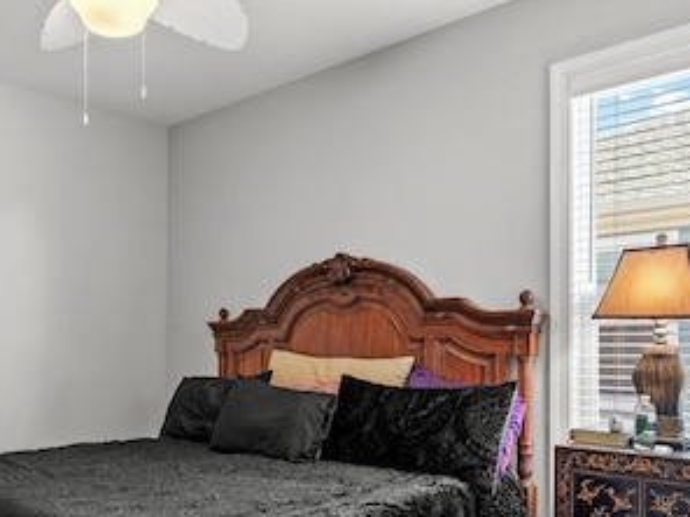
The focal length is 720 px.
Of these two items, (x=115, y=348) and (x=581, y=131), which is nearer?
(x=581, y=131)

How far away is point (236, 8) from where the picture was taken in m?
2.66

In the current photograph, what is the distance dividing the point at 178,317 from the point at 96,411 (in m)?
0.89

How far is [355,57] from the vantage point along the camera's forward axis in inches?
161

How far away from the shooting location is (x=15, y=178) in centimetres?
419

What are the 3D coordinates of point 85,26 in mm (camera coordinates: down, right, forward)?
(-818, -933, 2561)

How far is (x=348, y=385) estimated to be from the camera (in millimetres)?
3417

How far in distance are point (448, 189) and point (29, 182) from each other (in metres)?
2.50

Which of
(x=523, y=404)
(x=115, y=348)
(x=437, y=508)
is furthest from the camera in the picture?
(x=115, y=348)

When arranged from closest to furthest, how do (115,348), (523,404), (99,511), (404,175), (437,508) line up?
(99,511), (437,508), (523,404), (404,175), (115,348)

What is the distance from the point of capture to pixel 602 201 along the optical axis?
10.8ft

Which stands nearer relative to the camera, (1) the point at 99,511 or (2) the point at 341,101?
(1) the point at 99,511

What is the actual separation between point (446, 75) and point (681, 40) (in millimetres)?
1027

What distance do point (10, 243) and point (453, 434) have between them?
2.82 meters

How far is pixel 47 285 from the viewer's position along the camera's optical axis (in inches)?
169

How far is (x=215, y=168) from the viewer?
4829 mm

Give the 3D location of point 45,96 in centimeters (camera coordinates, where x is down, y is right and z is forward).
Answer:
(-100, -188, 440)

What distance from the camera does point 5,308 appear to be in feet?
13.3

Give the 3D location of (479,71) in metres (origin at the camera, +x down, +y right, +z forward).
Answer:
(-0.86, 0.60, 3.65)

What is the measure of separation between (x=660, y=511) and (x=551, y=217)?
133cm

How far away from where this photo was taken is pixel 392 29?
377cm

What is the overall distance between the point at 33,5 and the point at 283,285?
76.2 inches

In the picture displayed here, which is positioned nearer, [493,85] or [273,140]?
[493,85]
